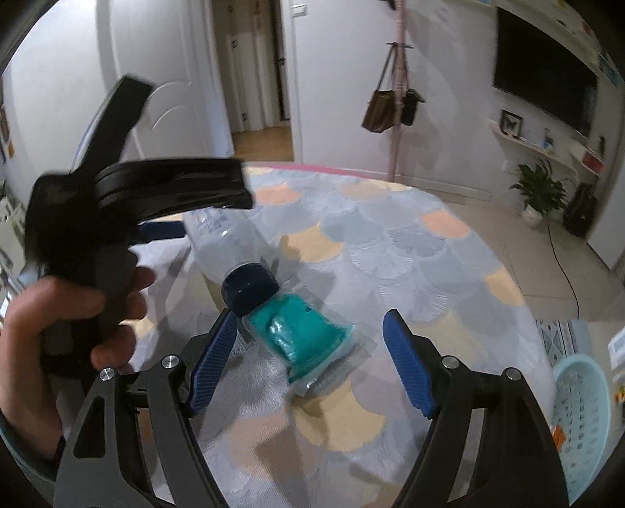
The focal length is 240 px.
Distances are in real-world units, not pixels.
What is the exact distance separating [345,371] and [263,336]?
0.057 meters

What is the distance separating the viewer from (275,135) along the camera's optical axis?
2.594 meters

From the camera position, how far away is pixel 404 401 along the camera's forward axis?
0.121 metres

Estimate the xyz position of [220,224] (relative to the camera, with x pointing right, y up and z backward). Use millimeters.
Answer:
(-72, 23, -178)

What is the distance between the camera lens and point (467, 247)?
19.7cm

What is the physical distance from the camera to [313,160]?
67.28 inches

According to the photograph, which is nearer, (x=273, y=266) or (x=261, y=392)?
(x=261, y=392)

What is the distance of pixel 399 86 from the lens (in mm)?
981

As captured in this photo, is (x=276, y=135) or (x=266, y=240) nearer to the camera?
(x=266, y=240)

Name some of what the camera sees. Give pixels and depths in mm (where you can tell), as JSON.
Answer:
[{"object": "potted plant", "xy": [541, 192]}, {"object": "crumpled teal packet", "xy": [309, 344], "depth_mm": 132}, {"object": "dark blue cap", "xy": [250, 289], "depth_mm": 147}, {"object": "light blue perforated basket", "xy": [582, 422]}]

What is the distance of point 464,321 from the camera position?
0.492 feet

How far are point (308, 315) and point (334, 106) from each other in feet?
5.201

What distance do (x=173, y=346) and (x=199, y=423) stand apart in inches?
2.56

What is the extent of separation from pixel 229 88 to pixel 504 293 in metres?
3.241

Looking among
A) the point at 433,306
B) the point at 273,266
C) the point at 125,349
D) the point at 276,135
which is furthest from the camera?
the point at 276,135

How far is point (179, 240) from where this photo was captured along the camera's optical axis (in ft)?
0.782

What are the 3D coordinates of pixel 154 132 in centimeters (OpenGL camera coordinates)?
(-96.0, 74.1, -109.2)

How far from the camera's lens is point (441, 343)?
0.467ft
